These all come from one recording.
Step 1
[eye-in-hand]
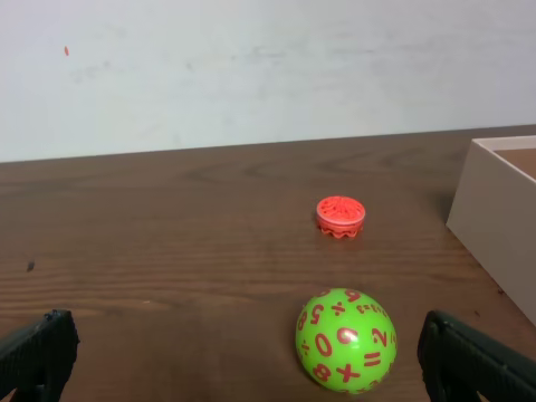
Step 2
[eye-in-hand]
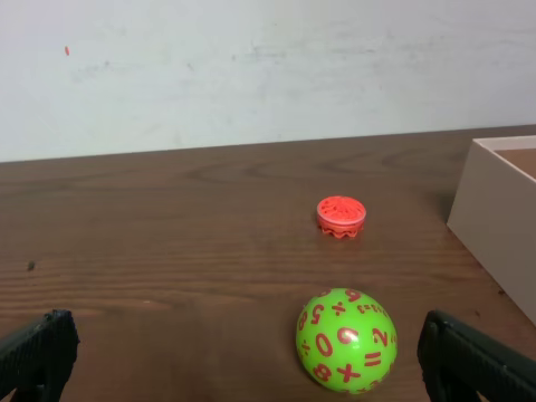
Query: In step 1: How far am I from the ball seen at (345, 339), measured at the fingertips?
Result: approx 14.2 centimetres
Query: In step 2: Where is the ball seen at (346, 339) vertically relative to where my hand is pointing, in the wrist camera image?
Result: Shift 9.5 centimetres down to line up.
